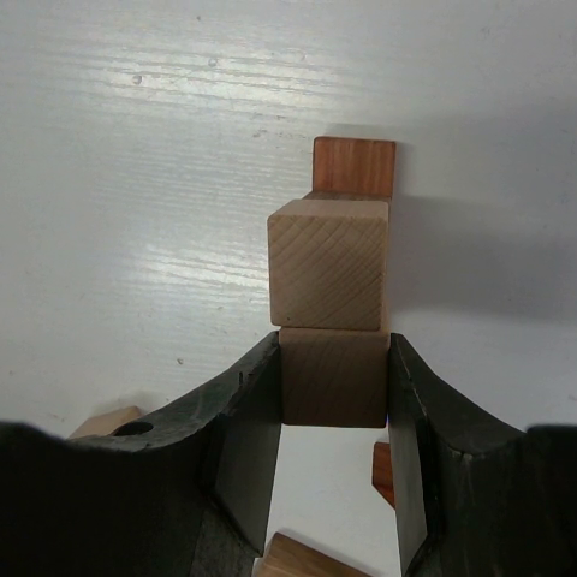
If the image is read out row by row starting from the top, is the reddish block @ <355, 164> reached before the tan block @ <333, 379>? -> yes
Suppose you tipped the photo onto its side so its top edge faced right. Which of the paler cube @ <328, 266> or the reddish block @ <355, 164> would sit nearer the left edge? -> the paler cube
